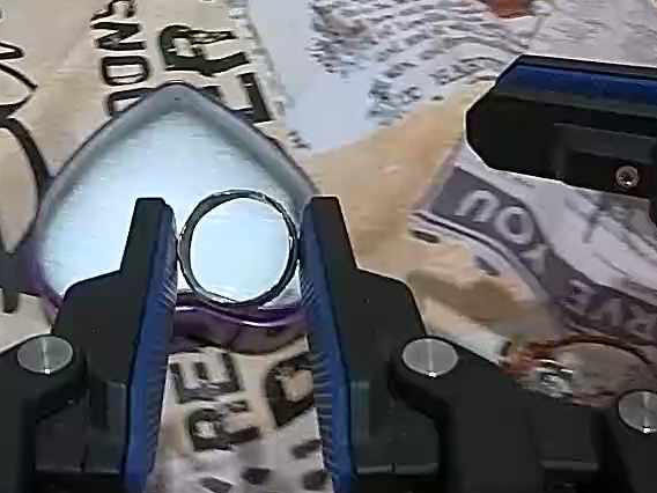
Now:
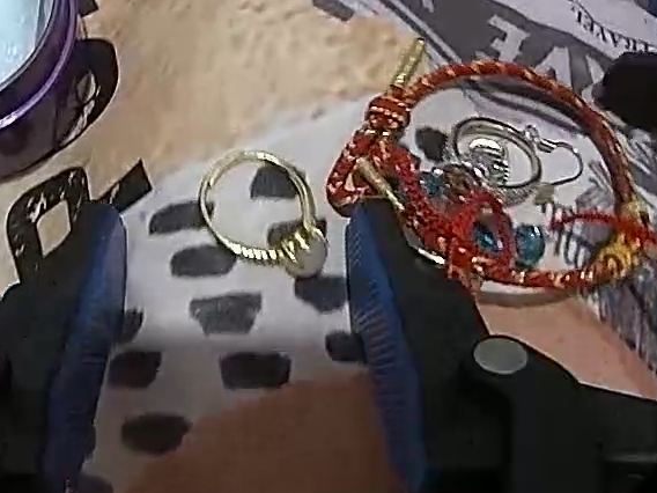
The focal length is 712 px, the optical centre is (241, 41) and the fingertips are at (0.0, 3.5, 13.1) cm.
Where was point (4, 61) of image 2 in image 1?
[269, 275]
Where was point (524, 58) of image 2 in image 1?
[592, 310]
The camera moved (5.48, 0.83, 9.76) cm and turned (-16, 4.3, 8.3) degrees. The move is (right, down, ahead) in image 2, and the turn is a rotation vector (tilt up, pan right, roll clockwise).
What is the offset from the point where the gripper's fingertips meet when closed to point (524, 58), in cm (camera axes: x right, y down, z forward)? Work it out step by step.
In image 1: (592, 310)
Lens distortion: too large to triangulate
Estimated depth ~ 15.5 cm
Right of the camera ~ 6.5 cm
Down from the camera ~ 0.4 cm
From the fingertips = (right, down, depth) - fingertips = (6.5, 0.4, 15.5) - (0.0, 3.5, 13.1) = (6.5, -3.1, 2.4) cm
Between the fingers? no
